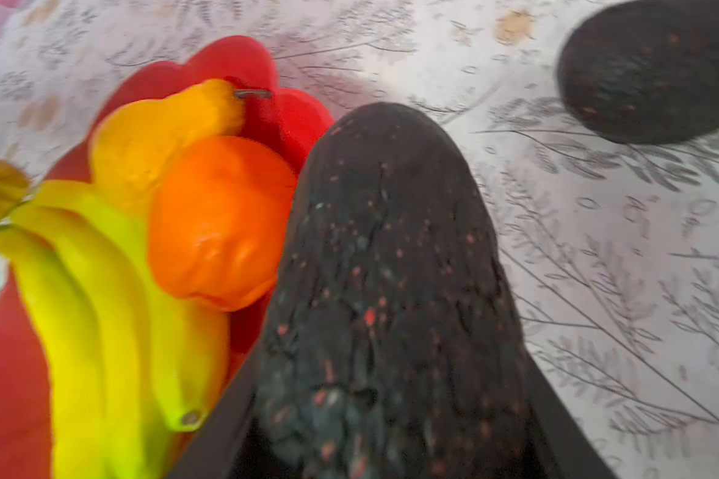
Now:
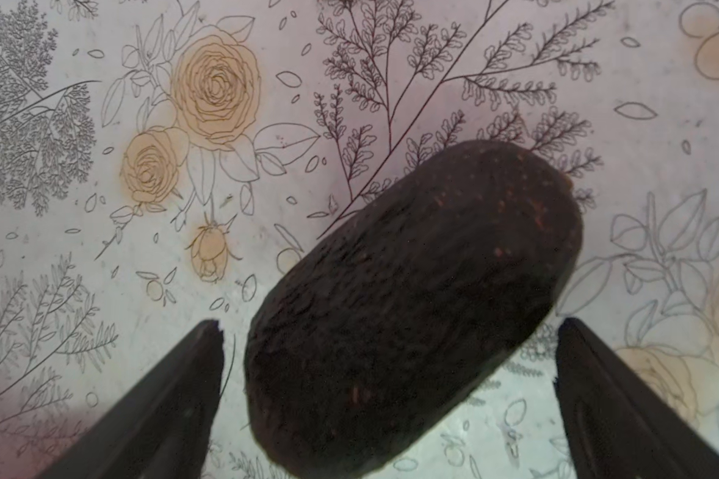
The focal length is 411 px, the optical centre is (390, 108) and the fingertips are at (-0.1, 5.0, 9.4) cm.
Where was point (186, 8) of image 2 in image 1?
out of view
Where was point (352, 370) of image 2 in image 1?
[678, 29]
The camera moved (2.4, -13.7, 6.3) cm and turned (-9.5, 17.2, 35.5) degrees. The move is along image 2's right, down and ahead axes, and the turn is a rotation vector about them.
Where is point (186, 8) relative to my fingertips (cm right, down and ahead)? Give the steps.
Same point in image 1: out of view, so can't triangulate
Depth by eye ≈ 15.7 cm
Right of the camera ≈ -7.8 cm
Down from the camera ≈ -3.6 cm
Offset = (right, down, depth) − fingertips = (-7.8, -3.6, 15.7) − (-0.1, 5.0, 9.4) = (-7.7, -8.6, 6.3) cm
If I closed now, would that point be between the fingertips? no
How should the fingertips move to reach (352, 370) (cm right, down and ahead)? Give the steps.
Same point in image 1: (678, 29)
Lens distortion: small
Without the rotation = (678, 29) rotated by (9.5, -17.2, -35.5) degrees = (433, -138)
Parallax in y = -138 − 370 = -508 px
Pixels from centre = -138 − 108 = -246 px
Depth = (focal length × move down − pixels from centre × move ahead) / parallax = (411 × (-13.7) − (-246) × 6.3) / (-508) = (-5630.7 − (-1549.8)) / (-508) = -4080.9 / (-508) = 8.0 cm
Right of the camera ≈ -0.7 cm
Down from the camera ≈ 4.8 cm
Offset = (right, down, depth) − fingertips = (-0.7, 4.8, 8.0) − (-0.1, 5.0, 9.4) = (-0.6, -0.2, -1.4) cm
If I closed now, would that point be between the fingertips? yes
